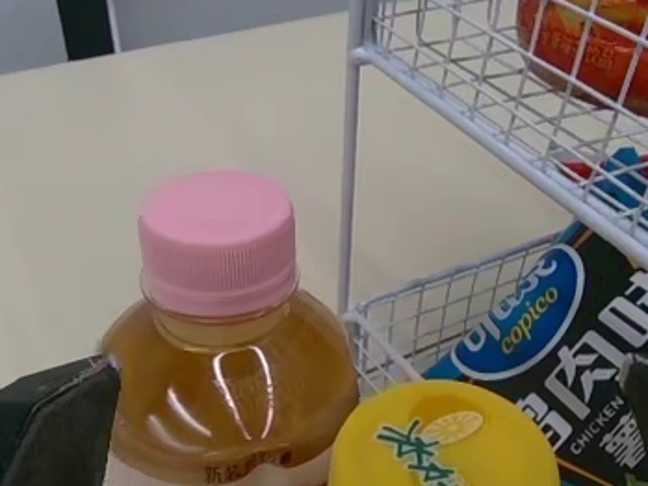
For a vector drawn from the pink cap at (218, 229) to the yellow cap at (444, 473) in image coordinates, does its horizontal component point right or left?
Right
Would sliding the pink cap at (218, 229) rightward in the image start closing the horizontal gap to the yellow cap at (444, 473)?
Yes
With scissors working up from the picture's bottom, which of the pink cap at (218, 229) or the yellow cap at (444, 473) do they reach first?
The yellow cap
